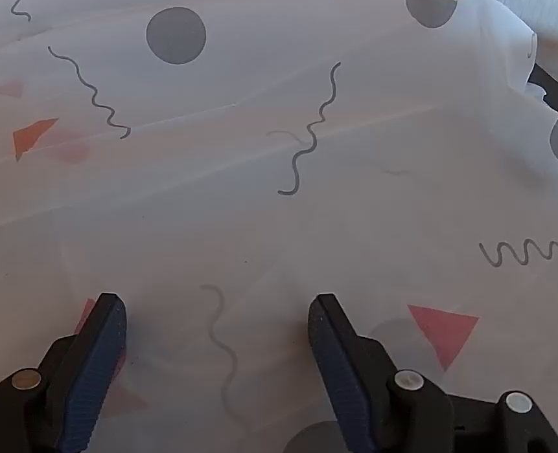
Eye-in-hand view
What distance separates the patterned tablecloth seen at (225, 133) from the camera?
17.2 centimetres
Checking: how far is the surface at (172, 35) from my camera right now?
17.7 centimetres
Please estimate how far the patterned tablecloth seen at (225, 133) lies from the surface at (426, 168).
9.3 centimetres
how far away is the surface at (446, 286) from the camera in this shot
13.9 centimetres
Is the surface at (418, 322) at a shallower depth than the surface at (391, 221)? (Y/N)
Y
